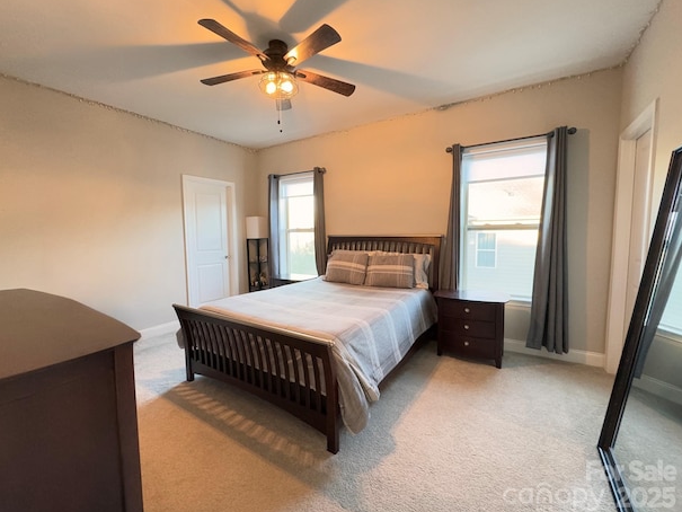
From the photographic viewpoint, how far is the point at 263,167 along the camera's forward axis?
5004 millimetres

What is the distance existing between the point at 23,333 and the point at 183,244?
141 inches

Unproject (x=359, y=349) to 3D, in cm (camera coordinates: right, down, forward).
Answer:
(12, 61, 194)

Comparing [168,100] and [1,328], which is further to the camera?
[168,100]

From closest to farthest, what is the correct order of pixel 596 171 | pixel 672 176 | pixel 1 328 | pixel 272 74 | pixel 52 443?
pixel 52 443 → pixel 1 328 → pixel 672 176 → pixel 272 74 → pixel 596 171

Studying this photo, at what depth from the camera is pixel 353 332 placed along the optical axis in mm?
1949

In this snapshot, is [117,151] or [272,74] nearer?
[272,74]

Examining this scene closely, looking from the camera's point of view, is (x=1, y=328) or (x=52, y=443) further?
(x=1, y=328)

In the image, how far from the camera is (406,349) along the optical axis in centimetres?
255

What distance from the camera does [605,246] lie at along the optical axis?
272 cm

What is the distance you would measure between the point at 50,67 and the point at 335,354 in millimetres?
3336

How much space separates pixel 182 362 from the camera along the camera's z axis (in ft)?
9.83

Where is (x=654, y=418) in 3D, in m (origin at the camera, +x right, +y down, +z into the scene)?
(1.58, 0.82, 1.48)

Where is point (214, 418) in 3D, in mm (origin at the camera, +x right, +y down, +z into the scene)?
(-904, 1169, 2114)

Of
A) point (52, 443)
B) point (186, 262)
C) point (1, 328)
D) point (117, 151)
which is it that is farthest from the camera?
point (186, 262)

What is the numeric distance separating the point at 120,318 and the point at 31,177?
1.62m

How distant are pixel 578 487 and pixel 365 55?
3.11 meters

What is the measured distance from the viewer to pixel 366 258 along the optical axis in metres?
3.57

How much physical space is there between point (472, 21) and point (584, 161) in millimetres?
1731

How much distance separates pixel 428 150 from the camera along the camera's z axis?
3.50 m

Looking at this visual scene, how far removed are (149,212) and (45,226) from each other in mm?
978

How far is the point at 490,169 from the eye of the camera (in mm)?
3224

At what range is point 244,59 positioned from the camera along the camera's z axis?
2417 millimetres
